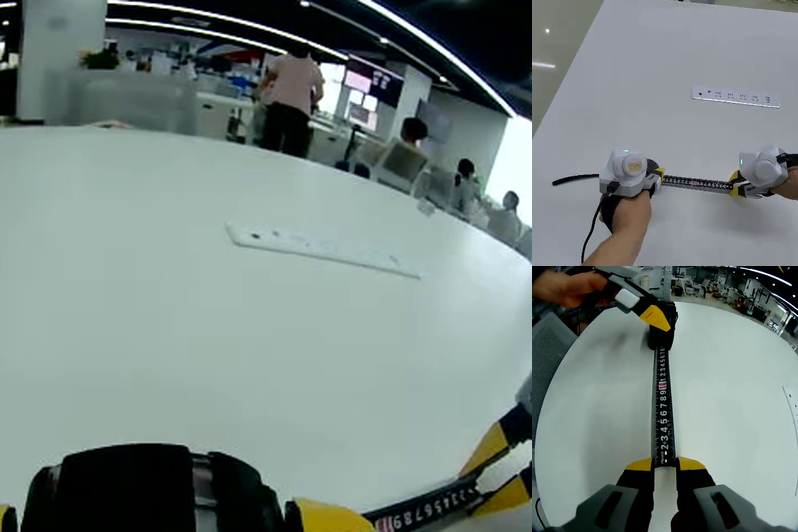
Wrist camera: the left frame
Prompt: Which is further off, pixel column 74, row 256 or the black rounded tape measure case near column 155, row 478?
[A] pixel column 74, row 256
[B] the black rounded tape measure case near column 155, row 478
Response: A

Prompt: Less than 130 centimeters from the camera: is that where pixel column 285, row 94 is?
[A] Yes
[B] No
Response: B

Prompt: I'm checking: pixel column 456, row 258 further than 40 centimeters from the camera?
[A] Yes
[B] No
Response: A

Prompt: From the camera, how far is pixel column 303, row 409?
[A] 22.2 centimeters
[B] 10.2 centimeters
[C] 4.6 centimeters
[D] 48.5 centimeters
Response: A

Prompt: 500 centimeters: is pixel column 304, row 94 farther than that from the camera?
[A] No
[B] Yes
Response: A

Prompt: Estimate the camera's range to pixel column 282, row 303.
[A] 18.9 centimeters
[B] 32.3 centimeters
Response: B

Prompt: What depth would a depth sensor at the camera report for pixel column 275, row 259?
[A] 39.2 centimeters
[B] 97.2 centimeters
[C] 61.8 centimeters
Response: A

